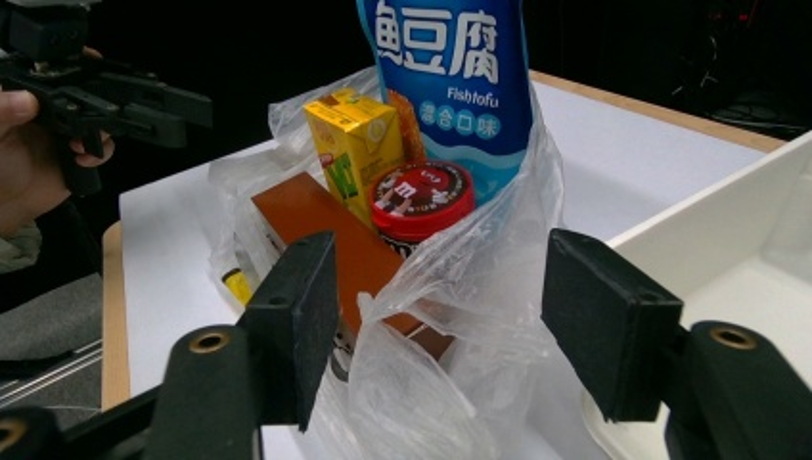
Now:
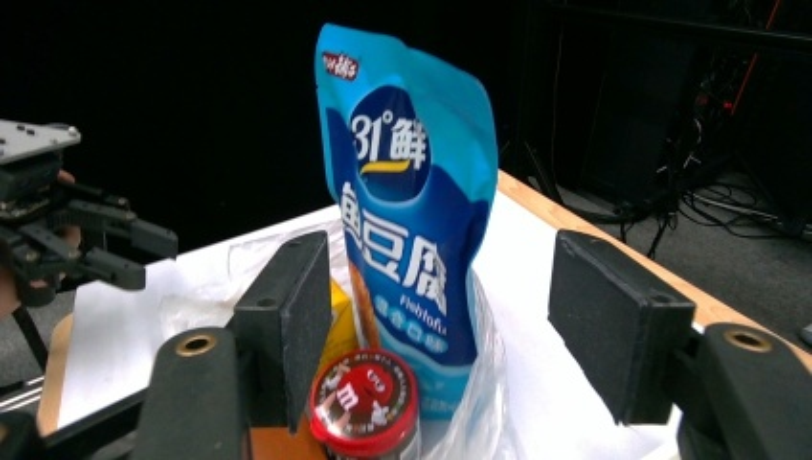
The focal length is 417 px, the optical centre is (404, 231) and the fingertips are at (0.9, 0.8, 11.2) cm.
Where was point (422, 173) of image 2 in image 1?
out of view
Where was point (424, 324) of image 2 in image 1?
[474, 107]
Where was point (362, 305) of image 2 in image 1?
[406, 129]
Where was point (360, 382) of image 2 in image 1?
[416, 179]
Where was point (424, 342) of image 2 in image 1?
[475, 130]
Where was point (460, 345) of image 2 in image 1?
[514, 120]
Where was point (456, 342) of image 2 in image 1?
[510, 115]
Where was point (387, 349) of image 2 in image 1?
[436, 159]
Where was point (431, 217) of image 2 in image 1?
out of view
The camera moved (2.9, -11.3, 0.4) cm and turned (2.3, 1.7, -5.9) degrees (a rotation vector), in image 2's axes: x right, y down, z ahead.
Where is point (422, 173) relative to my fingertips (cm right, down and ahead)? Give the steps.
Same point in image 1: out of view, so can't triangulate
Estimated depth ≈ 21.3 cm
Right of the camera = (x − centre x) × depth ÷ focal length = (422 − 404) × 21.3 ÷ 417 = 0.9 cm
Down from the camera = (y − centre y) × depth ÷ focal length = (173 − 231) × 21.3 ÷ 417 = -3.0 cm
From the fingertips = (right, down, depth) − fingertips = (0.9, -3.0, 21.3) − (0.9, 0.8, 11.2) = (0.0, -3.8, 10.1) cm
Between the fingers? no
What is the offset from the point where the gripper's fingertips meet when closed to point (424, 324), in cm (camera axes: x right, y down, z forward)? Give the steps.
Same point in image 1: (474, 107)
Lens distortion: small
Corrected for the turn = (474, 107) rotated by (-2.3, -1.7, 5.9) degrees = (472, 133)
Parallax in y = 133 − 324 = -191 px
Pixels from centre = 133 − 231 = -98 px
Depth = (focal length × move down − pixels from centre × move ahead) ÷ parallax = (417 × (-11.3) − (-98) × 0.4) ÷ (-191) = (-4712.1 − (-39.2)) ÷ (-191) = -4672.9 ÷ (-191) = 24.5 cm
Right of the camera = (x − centre x) × depth ÷ focal length = (424 − 404) × 24.5 ÷ 417 = 1.2 cm
Down from the camera = (y − centre y) × depth ÷ focal length = (324 − 231) × 24.5 ÷ 417 = 5.5 cm
From the fingertips = (right, down, depth) − fingertips = (1.2, 5.5, 24.5) − (0.9, 0.8, 11.2) = (0.3, 4.7, 13.3) cm
Between the fingers? no
